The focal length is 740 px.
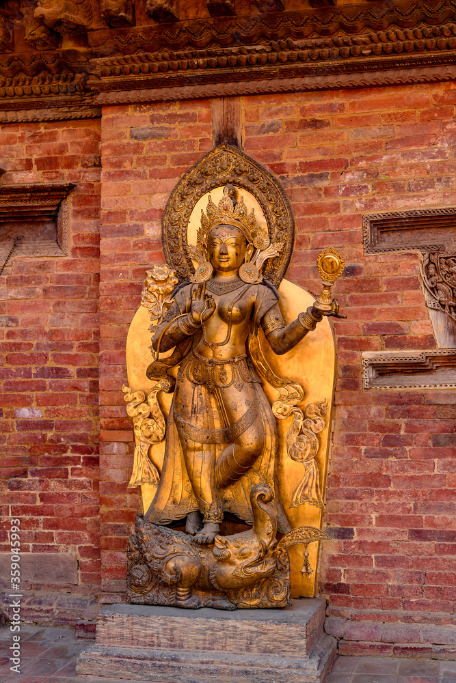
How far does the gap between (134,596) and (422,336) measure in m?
2.31

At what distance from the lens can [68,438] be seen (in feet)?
17.1

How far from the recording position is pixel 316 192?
4.75 meters

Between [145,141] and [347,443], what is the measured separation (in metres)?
2.43

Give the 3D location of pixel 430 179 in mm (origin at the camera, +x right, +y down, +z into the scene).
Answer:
(1261, -1007, 4586)

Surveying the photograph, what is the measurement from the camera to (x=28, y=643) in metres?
4.73

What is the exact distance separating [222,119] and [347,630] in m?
3.34

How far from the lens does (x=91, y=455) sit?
518 centimetres

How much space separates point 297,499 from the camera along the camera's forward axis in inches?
175

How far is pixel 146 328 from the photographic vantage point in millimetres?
4809

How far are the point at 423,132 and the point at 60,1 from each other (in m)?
2.56

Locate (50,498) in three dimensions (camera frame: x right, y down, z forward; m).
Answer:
(-1.25, 1.11, 5.20)

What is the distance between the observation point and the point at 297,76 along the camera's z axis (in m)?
4.80

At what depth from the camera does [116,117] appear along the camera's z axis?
5070mm

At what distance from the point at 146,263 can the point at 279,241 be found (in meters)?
0.91

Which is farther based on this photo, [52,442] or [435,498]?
[52,442]

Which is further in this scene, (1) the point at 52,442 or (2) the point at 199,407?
(1) the point at 52,442

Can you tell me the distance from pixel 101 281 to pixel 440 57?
8.54ft

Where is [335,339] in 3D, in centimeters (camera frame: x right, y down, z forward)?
(67, -1, 463)

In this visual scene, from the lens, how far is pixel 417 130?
463 centimetres
